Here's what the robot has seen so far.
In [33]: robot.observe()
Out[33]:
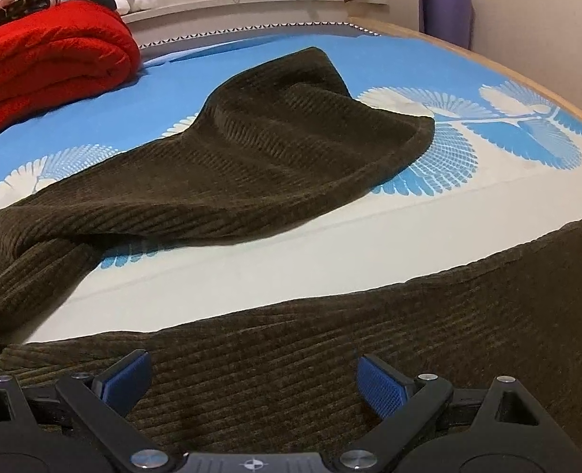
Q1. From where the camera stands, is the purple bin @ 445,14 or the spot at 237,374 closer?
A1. Should be the spot at 237,374.

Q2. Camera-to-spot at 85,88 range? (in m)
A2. Around 0.652 m.

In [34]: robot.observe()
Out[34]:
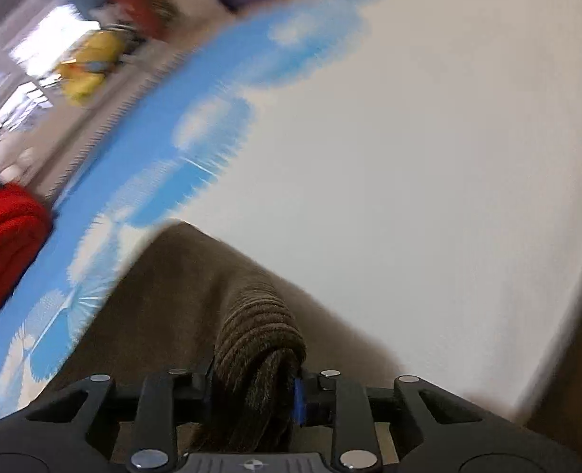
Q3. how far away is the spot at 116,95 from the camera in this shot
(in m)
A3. The camera is 1.230 m from the spot at 116,95.

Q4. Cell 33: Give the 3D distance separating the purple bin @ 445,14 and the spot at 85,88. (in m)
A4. About 1.191 m, straight-line.

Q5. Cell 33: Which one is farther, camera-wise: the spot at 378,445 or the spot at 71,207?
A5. Looks like the spot at 71,207.

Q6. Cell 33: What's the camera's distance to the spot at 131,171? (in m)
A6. 0.371 m.

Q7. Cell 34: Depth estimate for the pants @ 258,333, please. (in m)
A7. The depth is 0.121 m.

